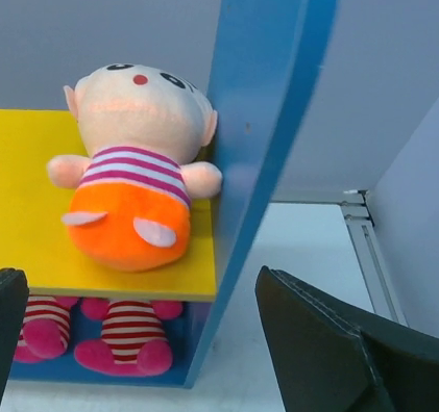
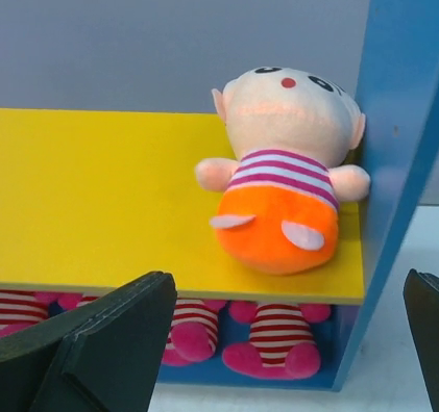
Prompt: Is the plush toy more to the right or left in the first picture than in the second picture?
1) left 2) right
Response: 1

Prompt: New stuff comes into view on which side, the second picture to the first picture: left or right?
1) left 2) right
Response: 2

